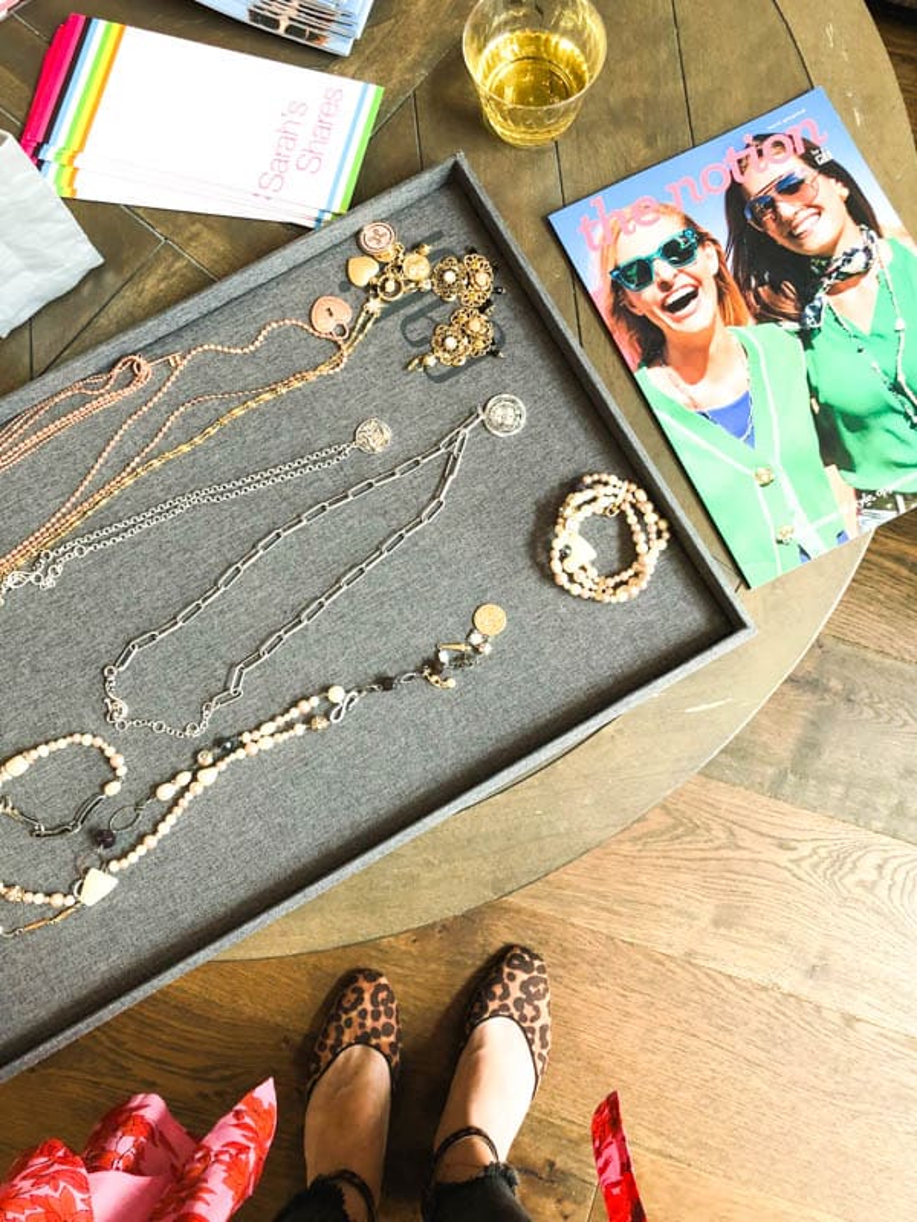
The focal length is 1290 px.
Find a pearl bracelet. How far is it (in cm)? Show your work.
Location: (583, 552)
Edge pixels: (590, 598), (621, 480)
Span in the image = √((621 − 590)² + (598 − 480)²) = 122 px
Physical span ≈ 7.6 cm
Depth = focal length × physical span ÷ span in the image = 1290 × 7.6 ÷ 122 = 80.4 cm
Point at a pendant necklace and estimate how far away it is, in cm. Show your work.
Location: (448, 446)
Edge pixels: (112, 724), (518, 400)
Span in the image = √((518 − 112)² + (724 − 400)²) = 519 px
Physical span ≈ 32.8 cm
Depth = focal length × physical span ÷ span in the image = 1290 × 32.8 ÷ 519 = 81.5 cm
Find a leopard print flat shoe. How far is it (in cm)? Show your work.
Location: (515, 1001)
Edge pixels: (502, 950), (537, 1089)
Span in the image = √((537 − 502)² + (1089 − 950)²) = 143 px
Physical span ≈ 13.3 cm
Depth = focal length × physical span ÷ span in the image = 1290 × 13.3 ÷ 143 = 120.0 cm
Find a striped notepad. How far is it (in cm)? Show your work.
Location: (196, 127)
Edge pixels: (34, 100), (364, 151)
Span in the image = √((364 − 34)² + (151 − 100)²) = 334 px
Physical span ≈ 21.9 cm
Depth = focal length × physical span ÷ span in the image = 1290 × 21.9 ÷ 334 = 84.6 cm
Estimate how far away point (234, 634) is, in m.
0.812
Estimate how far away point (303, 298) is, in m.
0.834
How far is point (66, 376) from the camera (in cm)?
80.4
